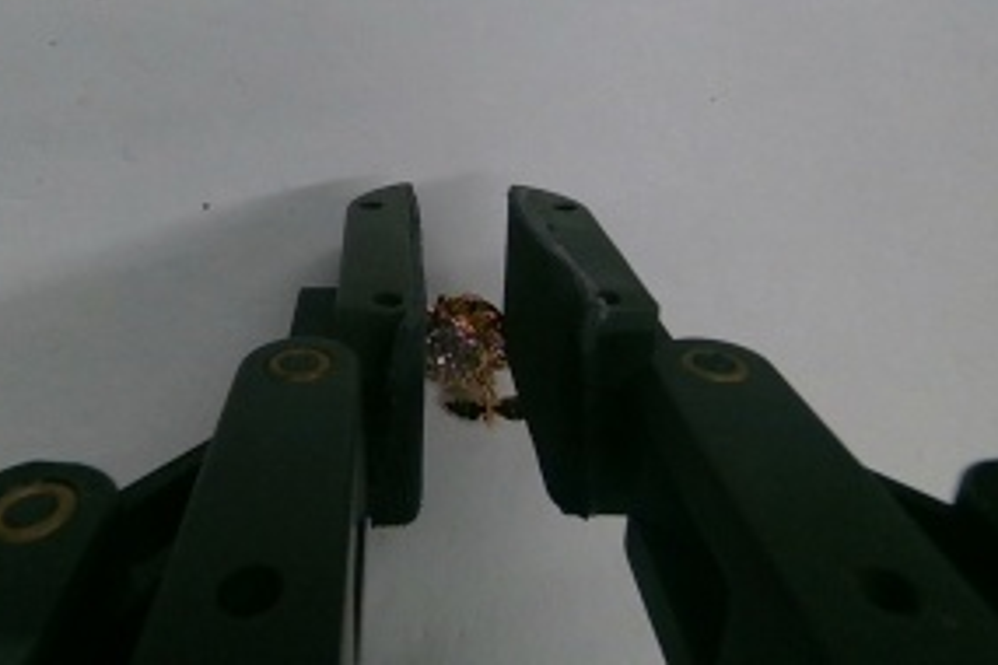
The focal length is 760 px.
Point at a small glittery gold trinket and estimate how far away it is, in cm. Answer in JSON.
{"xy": [467, 355], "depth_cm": 9.9}
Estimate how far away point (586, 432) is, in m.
0.080
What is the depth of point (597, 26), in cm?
13.6
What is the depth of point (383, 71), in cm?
11.9
